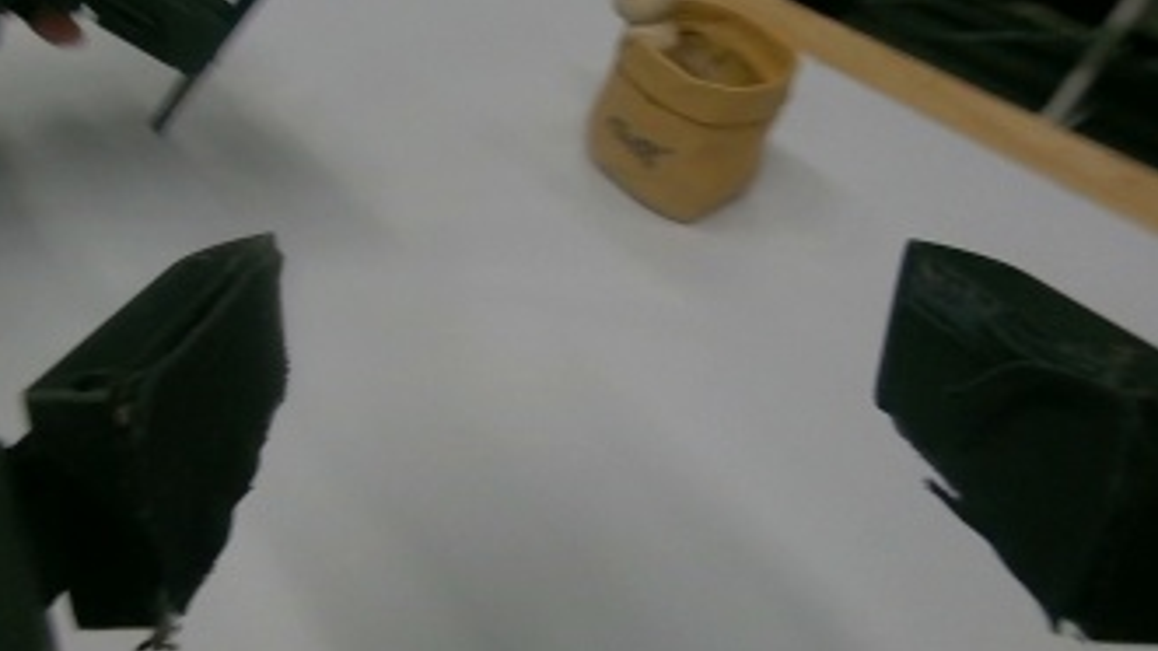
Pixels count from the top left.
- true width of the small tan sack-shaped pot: 7 centimetres
